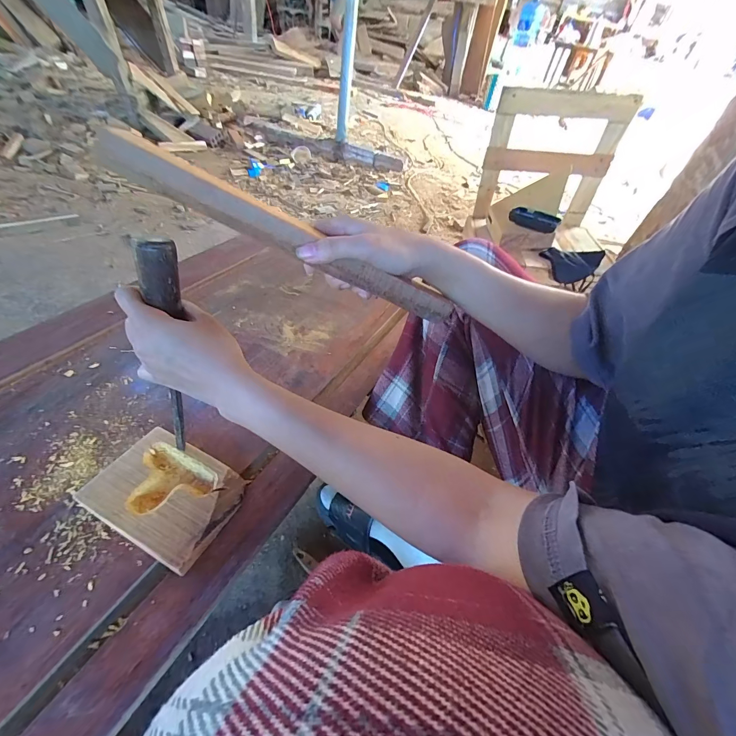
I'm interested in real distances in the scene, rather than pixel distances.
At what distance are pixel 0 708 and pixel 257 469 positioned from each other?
26.4 cm

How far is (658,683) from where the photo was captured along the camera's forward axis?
0.110m

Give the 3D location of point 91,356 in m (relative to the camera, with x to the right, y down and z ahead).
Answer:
(-0.420, -0.018, 0.518)

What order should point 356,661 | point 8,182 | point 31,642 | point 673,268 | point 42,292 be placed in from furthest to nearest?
point 8,182 > point 42,292 > point 31,642 > point 673,268 > point 356,661

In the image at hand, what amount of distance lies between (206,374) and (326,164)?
2052mm

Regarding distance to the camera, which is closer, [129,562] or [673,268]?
[673,268]

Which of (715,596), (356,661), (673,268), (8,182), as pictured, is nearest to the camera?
(356,661)

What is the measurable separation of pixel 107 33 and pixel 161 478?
2.360 m

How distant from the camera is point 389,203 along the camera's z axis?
5.499 ft

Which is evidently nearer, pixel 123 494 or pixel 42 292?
pixel 123 494

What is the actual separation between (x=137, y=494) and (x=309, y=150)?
2192 mm

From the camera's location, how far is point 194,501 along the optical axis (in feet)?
1.193

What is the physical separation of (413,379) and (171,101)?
2.404 meters

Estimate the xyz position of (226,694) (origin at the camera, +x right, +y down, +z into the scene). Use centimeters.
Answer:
(-3.1, 7.1, 7.4)

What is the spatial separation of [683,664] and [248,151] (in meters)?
2.466

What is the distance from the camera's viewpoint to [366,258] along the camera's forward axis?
300 millimetres

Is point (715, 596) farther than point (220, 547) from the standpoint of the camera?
No

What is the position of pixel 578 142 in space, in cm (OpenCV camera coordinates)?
(50.4, -54.3, 84.1)

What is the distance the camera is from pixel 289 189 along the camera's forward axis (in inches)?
63.92

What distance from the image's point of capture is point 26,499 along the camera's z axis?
1.206ft

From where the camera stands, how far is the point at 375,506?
248 mm

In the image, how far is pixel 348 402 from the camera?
51.4cm

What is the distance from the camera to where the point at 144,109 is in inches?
74.53
